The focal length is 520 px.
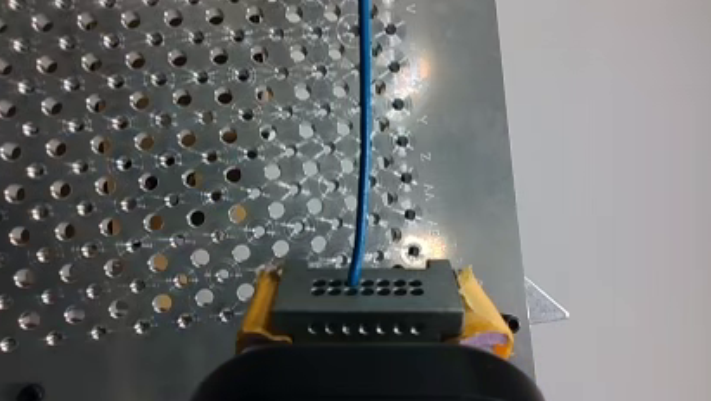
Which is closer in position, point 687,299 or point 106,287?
point 106,287

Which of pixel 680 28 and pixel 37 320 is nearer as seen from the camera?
pixel 37 320

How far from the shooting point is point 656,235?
337 millimetres

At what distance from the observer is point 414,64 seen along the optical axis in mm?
284

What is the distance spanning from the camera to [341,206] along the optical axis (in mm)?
273

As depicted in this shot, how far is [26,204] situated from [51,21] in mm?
88

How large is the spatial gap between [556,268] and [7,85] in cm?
31.1

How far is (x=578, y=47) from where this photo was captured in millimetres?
328

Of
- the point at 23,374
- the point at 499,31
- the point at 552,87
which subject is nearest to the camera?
the point at 23,374

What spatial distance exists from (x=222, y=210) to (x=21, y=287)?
98mm

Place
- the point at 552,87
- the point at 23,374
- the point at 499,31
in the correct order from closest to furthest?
the point at 23,374 < the point at 499,31 < the point at 552,87

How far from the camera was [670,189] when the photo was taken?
0.34 meters

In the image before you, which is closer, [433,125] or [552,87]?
[433,125]

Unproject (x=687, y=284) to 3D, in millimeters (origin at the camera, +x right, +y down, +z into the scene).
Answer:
(219, 55, 342)

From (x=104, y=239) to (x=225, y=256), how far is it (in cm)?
5.7

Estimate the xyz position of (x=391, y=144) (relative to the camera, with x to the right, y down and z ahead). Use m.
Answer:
(0.019, -0.030, 0.280)

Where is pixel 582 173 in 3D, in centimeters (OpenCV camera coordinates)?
(14.1, -1.7, 32.6)

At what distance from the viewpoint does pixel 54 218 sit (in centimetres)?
24.8

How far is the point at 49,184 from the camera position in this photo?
0.816 feet

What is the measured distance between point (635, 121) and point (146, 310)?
1.016 feet

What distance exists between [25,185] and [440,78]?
0.21 meters

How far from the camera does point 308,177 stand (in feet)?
0.89

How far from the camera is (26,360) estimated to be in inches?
9.58
